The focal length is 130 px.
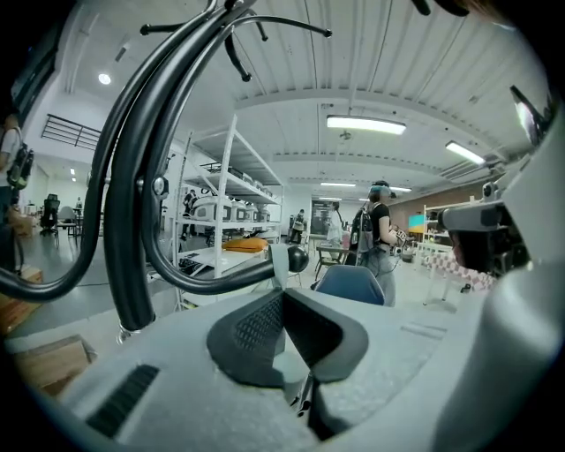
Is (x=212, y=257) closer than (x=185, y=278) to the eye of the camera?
No

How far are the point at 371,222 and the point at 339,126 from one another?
4.977 feet

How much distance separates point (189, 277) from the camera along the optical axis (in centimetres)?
8.4

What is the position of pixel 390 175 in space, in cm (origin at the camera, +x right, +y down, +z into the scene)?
(352.9, -157.7, 352.2)

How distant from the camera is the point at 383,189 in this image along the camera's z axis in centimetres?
110.3

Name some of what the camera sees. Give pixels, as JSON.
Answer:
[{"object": "hook", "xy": [221, 278]}, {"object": "pale strip", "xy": [277, 265]}]

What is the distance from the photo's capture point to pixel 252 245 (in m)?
1.660

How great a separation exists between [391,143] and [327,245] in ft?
8.768

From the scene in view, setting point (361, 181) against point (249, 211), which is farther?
point (361, 181)

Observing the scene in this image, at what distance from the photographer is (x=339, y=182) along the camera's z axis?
433.0 centimetres

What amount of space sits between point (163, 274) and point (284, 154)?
3862 mm

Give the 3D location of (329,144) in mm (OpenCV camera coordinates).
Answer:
(1088, -1833, 2730)

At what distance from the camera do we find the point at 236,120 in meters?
0.985

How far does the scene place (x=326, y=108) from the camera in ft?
5.487

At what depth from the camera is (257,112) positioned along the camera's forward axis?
74.17 inches

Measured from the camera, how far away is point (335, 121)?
1.540 meters

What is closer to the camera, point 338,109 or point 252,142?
point 338,109

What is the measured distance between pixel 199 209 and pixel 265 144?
2578mm
